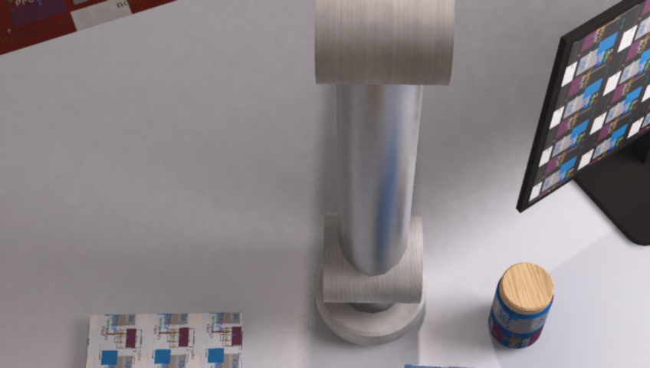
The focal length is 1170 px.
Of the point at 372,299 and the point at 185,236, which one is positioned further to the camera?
the point at 185,236

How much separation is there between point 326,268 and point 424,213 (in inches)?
9.18

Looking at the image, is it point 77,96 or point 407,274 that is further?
point 77,96

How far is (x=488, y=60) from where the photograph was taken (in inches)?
61.66

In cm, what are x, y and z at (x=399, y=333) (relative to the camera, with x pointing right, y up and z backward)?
(8.7, -17.4, -135.1)

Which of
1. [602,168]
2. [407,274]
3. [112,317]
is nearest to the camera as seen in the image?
[407,274]

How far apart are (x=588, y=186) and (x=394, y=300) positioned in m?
0.328

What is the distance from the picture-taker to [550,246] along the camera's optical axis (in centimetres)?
142.5

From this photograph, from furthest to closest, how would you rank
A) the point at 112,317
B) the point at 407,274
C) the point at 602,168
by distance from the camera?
the point at 602,168, the point at 112,317, the point at 407,274

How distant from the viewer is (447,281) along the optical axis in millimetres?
1404

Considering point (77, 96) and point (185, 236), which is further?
point (77, 96)

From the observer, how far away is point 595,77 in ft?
3.692

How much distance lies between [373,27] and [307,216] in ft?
1.896

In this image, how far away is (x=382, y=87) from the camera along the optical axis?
0.960 metres

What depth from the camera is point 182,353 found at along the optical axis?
1.346m

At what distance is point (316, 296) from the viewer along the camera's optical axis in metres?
1.363

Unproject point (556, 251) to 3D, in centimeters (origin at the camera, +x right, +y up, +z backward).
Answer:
(28.2, -8.3, -142.2)

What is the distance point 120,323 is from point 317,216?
0.902ft

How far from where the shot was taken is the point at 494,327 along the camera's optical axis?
1.341 metres

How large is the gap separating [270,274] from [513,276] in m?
0.303

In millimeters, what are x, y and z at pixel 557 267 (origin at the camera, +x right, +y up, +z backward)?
(282, -101, -1411)

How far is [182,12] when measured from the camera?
1.615 m

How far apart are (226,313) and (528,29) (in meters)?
0.579
